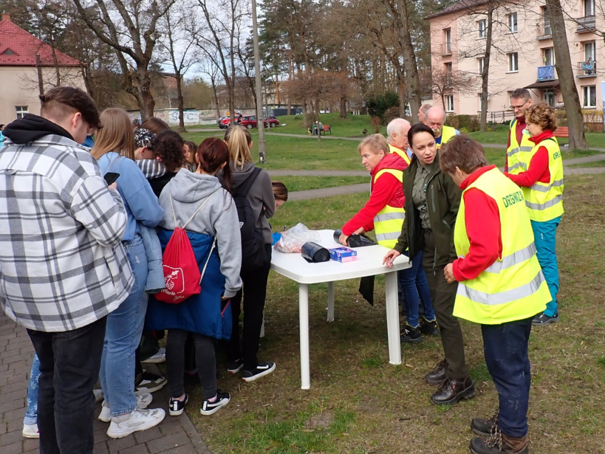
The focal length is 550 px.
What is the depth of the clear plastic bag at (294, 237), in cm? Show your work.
Edge pixels: (274, 248), (316, 231)
Physical size ≈ 37.2 cm
Size in pixels = √((316 - 274)² + (248 - 231)²) = 45 px
Depth = focal length × physical size / size in pixels = 550 × 37.2 / 45 = 454.7 cm
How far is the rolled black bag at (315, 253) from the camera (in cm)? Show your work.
Edge pixels: (301, 252), (329, 252)
Physical size ≈ 21.1 cm
Size in pixels = 329 - 301 = 28 px
Depth = focal length × physical size / size in pixels = 550 × 21.1 / 28 = 414.5 cm
